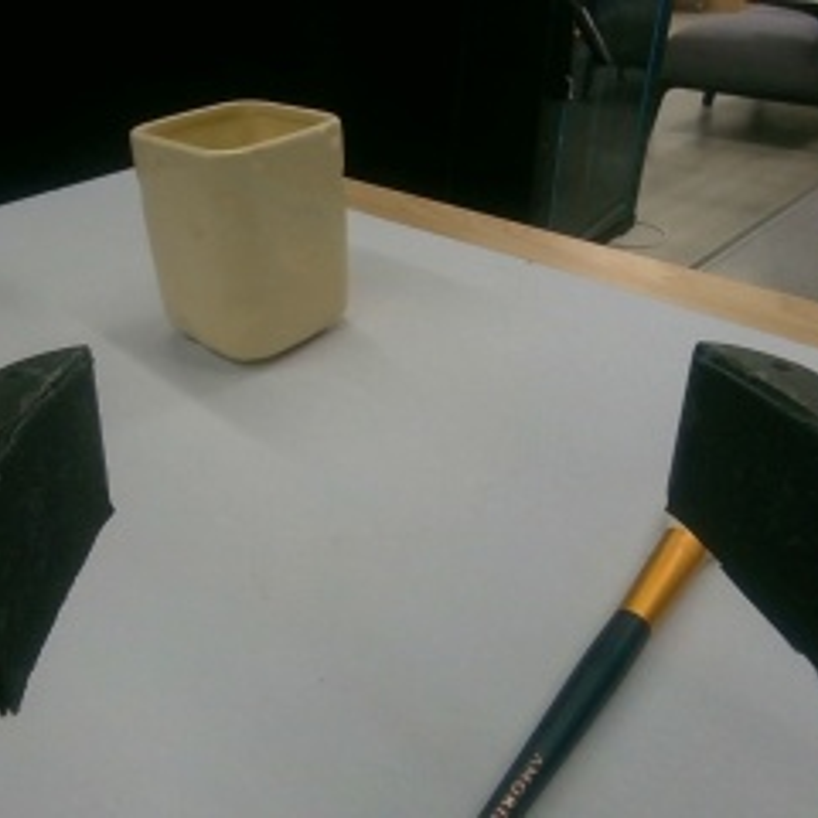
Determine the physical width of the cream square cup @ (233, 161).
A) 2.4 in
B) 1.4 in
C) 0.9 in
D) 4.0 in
D
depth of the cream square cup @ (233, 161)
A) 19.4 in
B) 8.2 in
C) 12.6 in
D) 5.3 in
C
